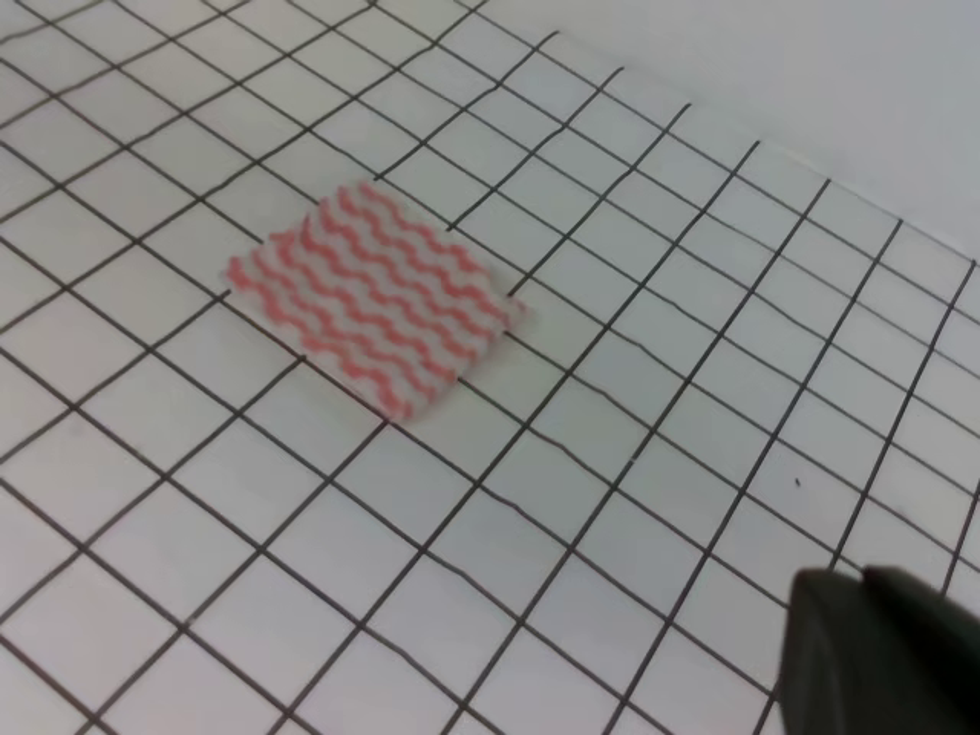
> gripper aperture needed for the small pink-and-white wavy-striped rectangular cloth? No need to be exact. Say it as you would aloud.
eleven centimetres
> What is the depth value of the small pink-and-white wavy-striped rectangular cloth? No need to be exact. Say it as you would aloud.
forty-two centimetres
